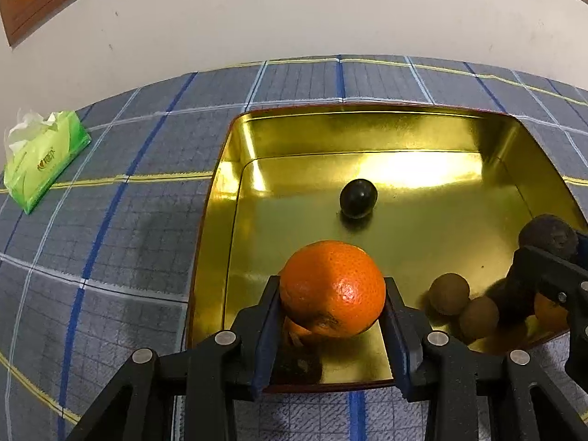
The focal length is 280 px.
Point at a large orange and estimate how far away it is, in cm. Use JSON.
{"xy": [333, 288], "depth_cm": 9.1}
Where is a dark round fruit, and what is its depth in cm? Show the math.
Position in the image: (358, 198)
Edges: (348, 217), (366, 180)
Apparent span = sqrt((366 - 348)^2 + (217 - 180)^2) = 41 px
Physical span: about 2.7 cm
Distance from the camera = focal length * physical span / apparent span = 280 * 2.7 / 41 = 18.4 cm
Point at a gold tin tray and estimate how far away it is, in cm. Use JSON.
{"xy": [365, 111], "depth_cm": 20.4}
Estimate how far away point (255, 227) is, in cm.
19.3
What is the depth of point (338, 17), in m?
0.425
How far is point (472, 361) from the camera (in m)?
0.064
